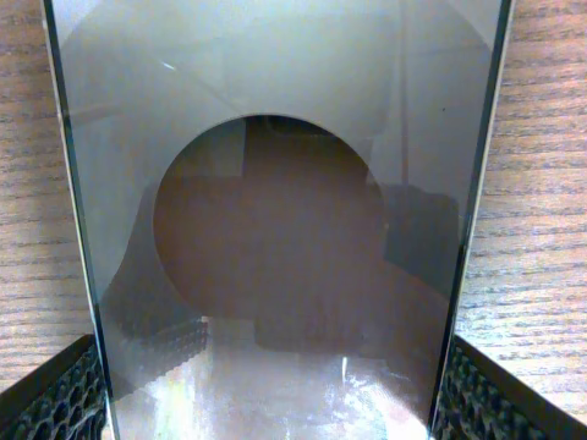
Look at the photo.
Seen from the camera, the point at [409, 345] lies at a depth of 88 millimeters.
Seen from the camera, the point at [59, 395] lies at a depth of 63 millimeters.
Seen from the camera, the point at [138, 20] lies at a depth of 66 millimeters.
Seen from the camera, the point at [225, 208] lies at a depth of 78 millimeters.
Seen from the camera, the point at [283, 64] lies at a depth of 69 millimeters.
